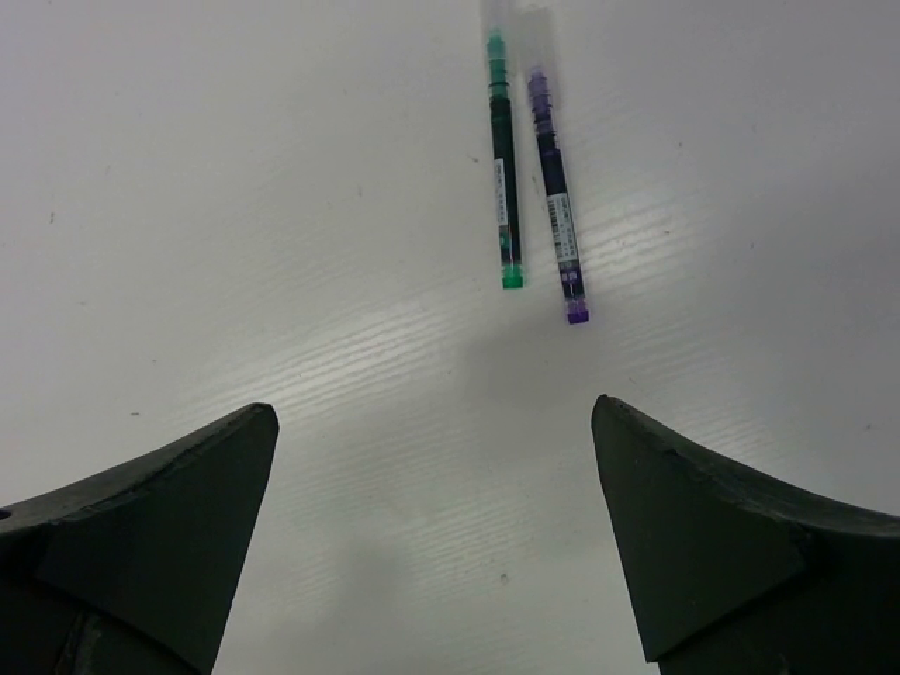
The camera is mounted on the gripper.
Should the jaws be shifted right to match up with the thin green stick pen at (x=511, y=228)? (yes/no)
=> yes
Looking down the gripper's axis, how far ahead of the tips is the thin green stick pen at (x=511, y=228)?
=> 121 millimeters
